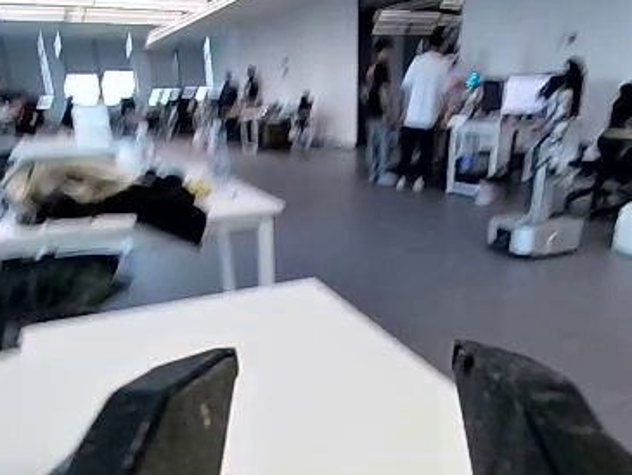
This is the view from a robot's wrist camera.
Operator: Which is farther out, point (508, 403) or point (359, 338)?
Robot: point (359, 338)
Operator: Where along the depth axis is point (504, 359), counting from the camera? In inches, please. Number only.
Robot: 3.2
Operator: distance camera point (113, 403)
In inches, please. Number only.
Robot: 2.9
